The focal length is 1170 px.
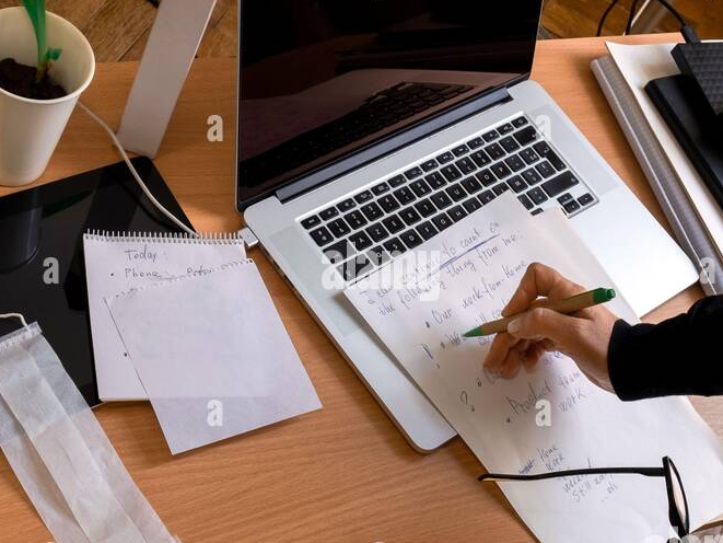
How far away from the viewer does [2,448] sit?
1.01 meters

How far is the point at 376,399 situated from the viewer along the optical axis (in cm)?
112

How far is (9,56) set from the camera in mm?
1121

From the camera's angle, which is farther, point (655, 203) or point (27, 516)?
point (655, 203)

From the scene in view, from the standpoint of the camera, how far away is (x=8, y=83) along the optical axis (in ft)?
3.61

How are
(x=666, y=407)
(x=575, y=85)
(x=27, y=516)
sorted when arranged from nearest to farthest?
1. (x=27, y=516)
2. (x=666, y=407)
3. (x=575, y=85)

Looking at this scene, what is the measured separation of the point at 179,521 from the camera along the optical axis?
1016 mm

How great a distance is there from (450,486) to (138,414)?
30 cm

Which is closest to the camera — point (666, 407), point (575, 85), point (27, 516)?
point (27, 516)

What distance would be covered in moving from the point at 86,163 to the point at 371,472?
1.40 ft

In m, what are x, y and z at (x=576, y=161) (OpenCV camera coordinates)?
(0.24, -0.12, 1.32)

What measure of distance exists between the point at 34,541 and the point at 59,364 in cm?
16

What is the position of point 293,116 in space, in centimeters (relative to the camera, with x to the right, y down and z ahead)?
(-7, -15, 114)

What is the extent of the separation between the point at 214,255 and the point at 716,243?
0.56 metres

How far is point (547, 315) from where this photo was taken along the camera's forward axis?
1.10 m

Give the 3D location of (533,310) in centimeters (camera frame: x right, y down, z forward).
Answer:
(16, 4, 111)

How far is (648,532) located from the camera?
110 cm

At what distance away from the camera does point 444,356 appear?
1.14 meters

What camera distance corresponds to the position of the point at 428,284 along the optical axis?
1178 millimetres

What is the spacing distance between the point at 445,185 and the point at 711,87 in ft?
1.18

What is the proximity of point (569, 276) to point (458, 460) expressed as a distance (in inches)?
9.5
